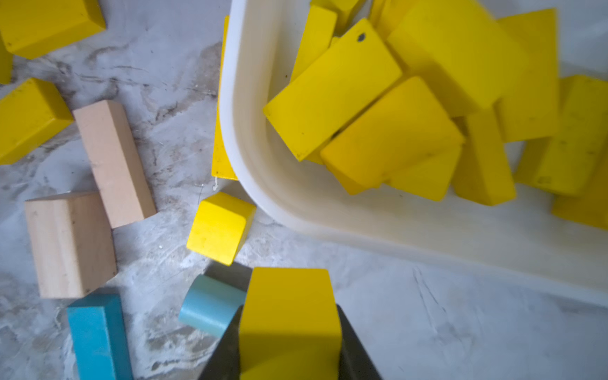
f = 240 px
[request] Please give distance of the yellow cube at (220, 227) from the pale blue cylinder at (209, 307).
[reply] ~49 millimeters
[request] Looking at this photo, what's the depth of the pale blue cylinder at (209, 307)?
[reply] ~144 millimeters
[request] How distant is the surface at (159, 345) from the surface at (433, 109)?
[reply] ~232 millimeters
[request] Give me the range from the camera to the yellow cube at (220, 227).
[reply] ~135 millimeters
